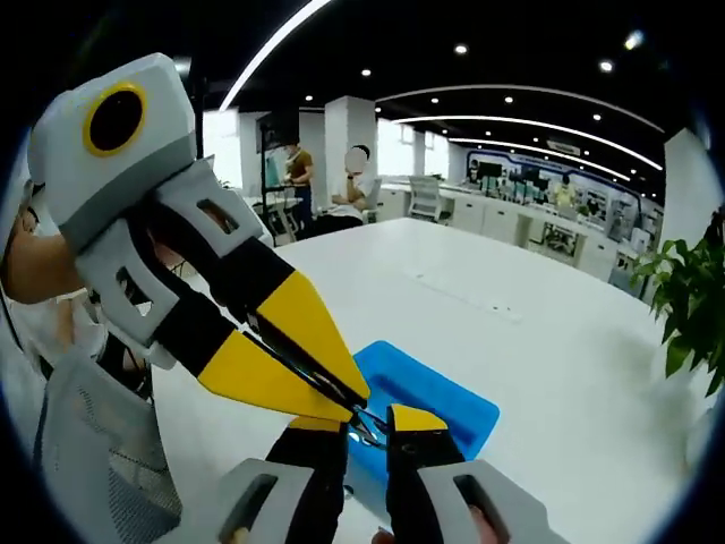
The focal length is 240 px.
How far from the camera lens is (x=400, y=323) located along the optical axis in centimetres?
40.8

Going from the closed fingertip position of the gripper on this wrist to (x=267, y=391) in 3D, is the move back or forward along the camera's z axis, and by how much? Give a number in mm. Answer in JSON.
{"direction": "back", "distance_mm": 63}

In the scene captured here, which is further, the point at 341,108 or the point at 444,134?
the point at 444,134

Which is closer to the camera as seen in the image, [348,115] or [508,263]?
[508,263]

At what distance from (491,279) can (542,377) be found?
0.332 meters

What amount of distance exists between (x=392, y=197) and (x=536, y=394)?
3.086 metres

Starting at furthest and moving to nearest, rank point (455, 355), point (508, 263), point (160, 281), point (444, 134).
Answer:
1. point (444, 134)
2. point (508, 263)
3. point (455, 355)
4. point (160, 281)

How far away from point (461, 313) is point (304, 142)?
4.562 m

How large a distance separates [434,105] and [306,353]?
512.1 cm

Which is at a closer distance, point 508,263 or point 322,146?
point 508,263

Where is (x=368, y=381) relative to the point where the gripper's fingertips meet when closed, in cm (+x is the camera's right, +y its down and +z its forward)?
(0.0, 5.6, 16.2)

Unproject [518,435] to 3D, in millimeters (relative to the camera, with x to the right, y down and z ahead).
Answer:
(180, 174, 200)

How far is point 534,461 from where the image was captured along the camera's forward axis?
6.43 inches

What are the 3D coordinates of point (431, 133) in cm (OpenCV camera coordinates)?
(169.4, -403.3, 512.5)

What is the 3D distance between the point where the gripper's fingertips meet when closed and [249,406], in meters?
0.209

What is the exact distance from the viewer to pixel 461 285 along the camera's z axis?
532 millimetres

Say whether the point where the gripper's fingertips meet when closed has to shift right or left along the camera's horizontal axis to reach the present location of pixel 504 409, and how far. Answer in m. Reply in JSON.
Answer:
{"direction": "right", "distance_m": 0.171}

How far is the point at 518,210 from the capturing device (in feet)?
6.593

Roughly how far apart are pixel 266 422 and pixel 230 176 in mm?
4333

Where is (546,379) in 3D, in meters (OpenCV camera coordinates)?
(0.273, 0.137, 0.267)

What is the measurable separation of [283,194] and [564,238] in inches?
182.24

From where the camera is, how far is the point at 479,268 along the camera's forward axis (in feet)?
2.037

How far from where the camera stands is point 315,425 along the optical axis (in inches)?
3.11

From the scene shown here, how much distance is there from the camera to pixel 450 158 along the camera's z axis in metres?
5.432

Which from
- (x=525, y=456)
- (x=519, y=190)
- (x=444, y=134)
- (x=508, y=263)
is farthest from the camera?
(x=444, y=134)

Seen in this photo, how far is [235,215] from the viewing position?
8.0 centimetres

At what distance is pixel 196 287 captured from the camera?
529mm
